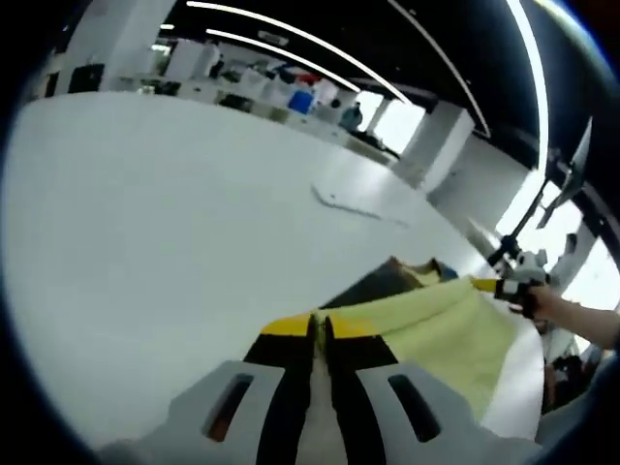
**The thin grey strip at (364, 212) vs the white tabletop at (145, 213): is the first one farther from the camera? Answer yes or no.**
yes

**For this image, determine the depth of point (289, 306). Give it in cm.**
13.8 centimeters

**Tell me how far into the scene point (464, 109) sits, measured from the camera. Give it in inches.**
117.4 inches

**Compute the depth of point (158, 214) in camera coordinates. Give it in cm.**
13.9 centimeters

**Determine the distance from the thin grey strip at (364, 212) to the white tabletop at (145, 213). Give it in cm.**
31.3 centimeters

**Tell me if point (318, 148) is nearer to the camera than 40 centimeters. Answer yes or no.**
no

